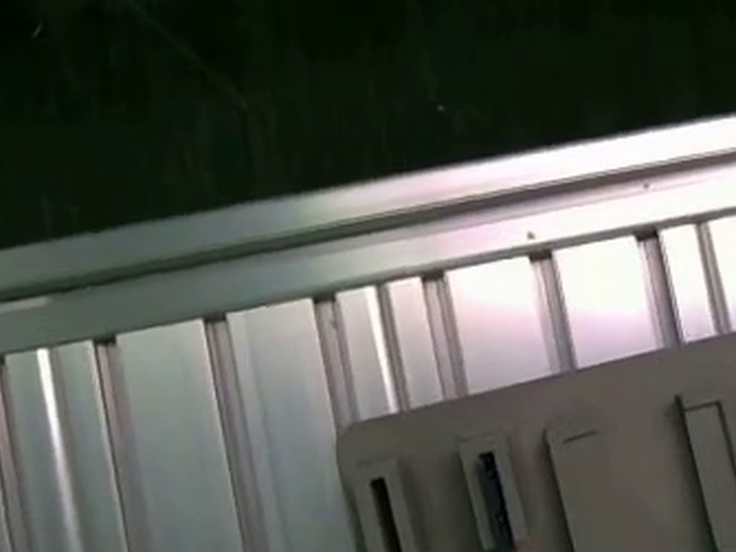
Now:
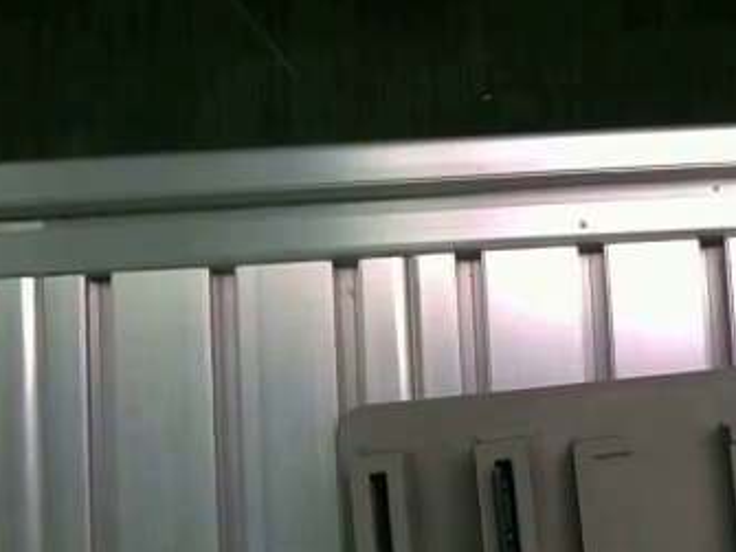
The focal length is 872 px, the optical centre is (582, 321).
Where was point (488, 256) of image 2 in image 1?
[450, 274]
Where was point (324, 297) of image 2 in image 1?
[309, 331]
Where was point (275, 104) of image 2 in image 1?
[235, 144]
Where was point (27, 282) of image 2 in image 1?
[41, 353]
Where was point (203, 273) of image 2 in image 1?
[197, 324]
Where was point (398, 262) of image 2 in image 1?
[371, 291]
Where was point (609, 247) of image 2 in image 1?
[557, 252]
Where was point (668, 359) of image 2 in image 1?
[623, 344]
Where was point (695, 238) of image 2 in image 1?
[631, 234]
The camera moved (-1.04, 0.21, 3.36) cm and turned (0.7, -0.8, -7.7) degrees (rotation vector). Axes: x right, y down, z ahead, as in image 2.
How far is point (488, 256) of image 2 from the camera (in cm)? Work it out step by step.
Same point in image 1: (450, 274)
Lens distortion: small
Corrected for the turn = (450, 274) rotated by (-0.7, 0.8, 7.7) degrees = (469, 268)
Parallax in x = 469 - 488 = -19 px
Pixels from centre = 469 - 582 = -113 px
Depth = (focal length * move right - pixels from centre * move ahead) / parallax = (872 * (-1.04) - (-113) * 3.36) / (-19) = (-906.88 - (-379.68)) / (-19) = -527.2 / (-19) = 27.7 cm
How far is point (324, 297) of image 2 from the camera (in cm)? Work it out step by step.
Same point in image 1: (309, 331)
Lens distortion: small
Corrected for the turn = (309, 331) rotated by (-0.7, 0.8, 7.7) degrees = (323, 306)
Parallax in y = 306 - 297 = 9 px, too small to triangulate
Depth by eye ≈ 27.5 cm
